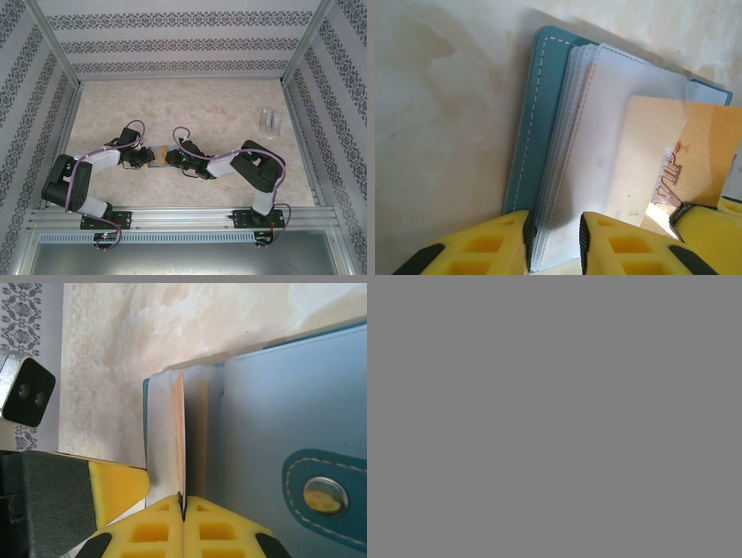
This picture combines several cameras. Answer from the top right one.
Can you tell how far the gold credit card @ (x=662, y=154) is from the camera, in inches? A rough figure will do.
That's 4 in.

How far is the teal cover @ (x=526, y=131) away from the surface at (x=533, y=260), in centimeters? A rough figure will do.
Best guess: 6 cm.

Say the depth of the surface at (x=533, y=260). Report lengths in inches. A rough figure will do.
Depth: 4 in.

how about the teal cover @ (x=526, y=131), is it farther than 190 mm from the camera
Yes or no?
No.

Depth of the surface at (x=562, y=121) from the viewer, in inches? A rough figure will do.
Close to 3 in.

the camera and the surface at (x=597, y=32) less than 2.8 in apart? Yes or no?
No.

